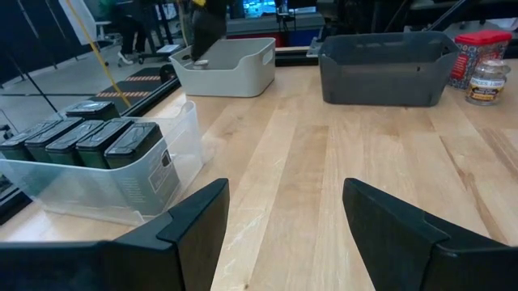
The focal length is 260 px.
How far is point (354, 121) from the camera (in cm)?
39.3
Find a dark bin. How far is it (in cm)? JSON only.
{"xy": [369, 77], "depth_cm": 39.4}
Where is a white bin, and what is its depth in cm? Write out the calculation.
Location: (238, 75)
Endpoints: (174, 67), (274, 67)
Apparent size = 274 - 174 = 100 px
Real size ≈ 20.3 cm
Depth = focal length * real size / apparent size = 260 * 20.3 / 100 = 52.8 cm
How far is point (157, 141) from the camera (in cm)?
26.8
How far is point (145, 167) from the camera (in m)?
0.239
